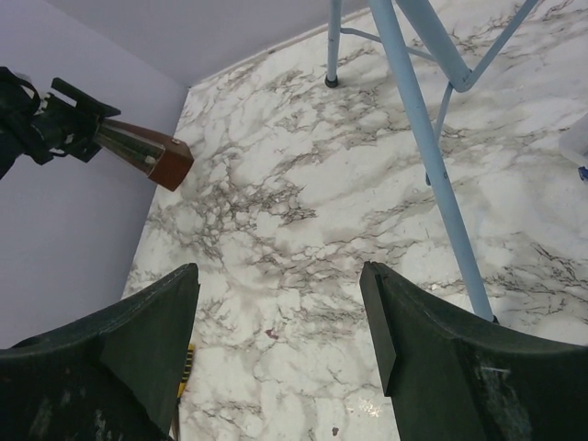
Depth-wise, the surface at (349, 145) or the surface at (575, 279): which comes first?
The nearer one is the surface at (575, 279).
Depth-wise, the surface at (527, 53) or the surface at (29, 254): which comes first?
The nearer one is the surface at (527, 53).
Depth-wise, the surface at (186, 342) or the surface at (528, 119): which comes first?
The nearer one is the surface at (186, 342).
What's the camera depth reading for the surface at (287, 107)?
It's roughly 616 mm from the lens.
